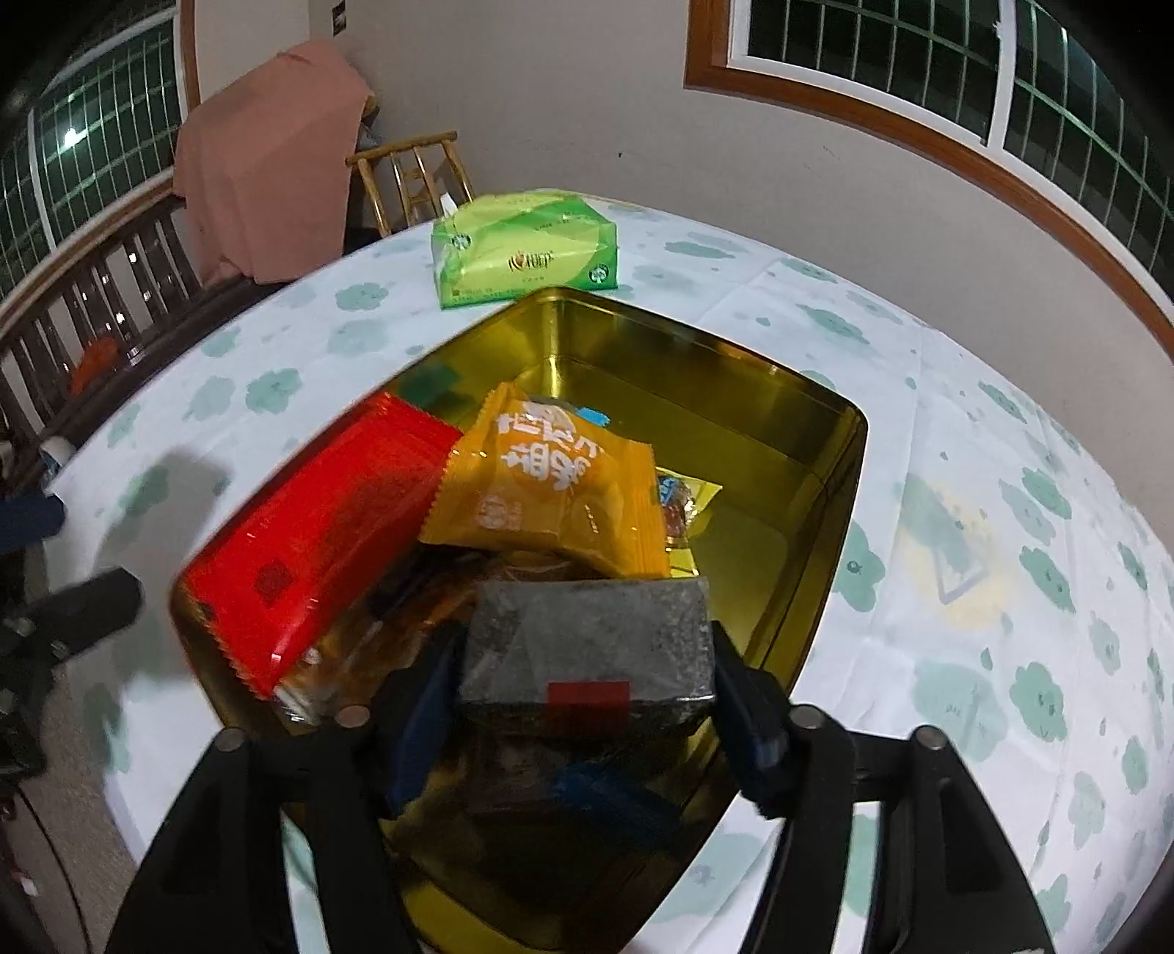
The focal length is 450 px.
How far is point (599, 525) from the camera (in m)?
0.137
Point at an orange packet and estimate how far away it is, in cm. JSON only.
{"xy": [536, 478], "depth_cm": 13.3}
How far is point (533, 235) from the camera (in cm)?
27.7
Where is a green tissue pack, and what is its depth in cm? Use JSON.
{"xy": [503, 246], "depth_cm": 27.7}
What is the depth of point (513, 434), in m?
0.136
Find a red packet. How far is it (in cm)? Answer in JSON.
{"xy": [348, 505], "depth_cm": 13.0}
